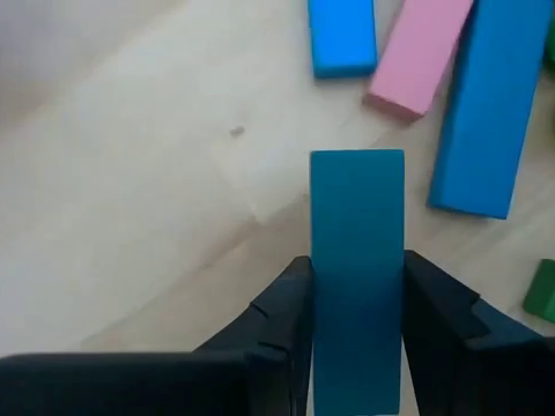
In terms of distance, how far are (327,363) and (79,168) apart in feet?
0.424

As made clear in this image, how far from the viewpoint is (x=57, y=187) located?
16.3cm

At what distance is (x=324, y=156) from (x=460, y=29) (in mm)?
95

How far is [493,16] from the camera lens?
0.462 feet

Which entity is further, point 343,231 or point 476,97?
point 476,97

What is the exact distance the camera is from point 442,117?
157mm

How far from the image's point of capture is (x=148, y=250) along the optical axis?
0.163 metres

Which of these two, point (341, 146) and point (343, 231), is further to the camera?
point (341, 146)

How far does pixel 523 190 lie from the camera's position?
0.514 feet

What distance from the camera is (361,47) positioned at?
0.143 metres

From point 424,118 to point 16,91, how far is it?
17.1cm

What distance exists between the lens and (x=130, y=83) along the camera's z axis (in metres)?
0.161

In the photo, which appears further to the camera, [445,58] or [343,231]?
[445,58]

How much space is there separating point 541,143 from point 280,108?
0.116 m

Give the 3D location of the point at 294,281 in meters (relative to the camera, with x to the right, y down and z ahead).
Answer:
(0.004, 0.017, 0.085)

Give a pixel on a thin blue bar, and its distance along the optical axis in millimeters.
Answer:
(355,220), 95 millimeters

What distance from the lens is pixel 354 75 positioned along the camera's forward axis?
0.152 metres

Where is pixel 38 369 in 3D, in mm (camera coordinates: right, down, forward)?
(-23, 16, 38)
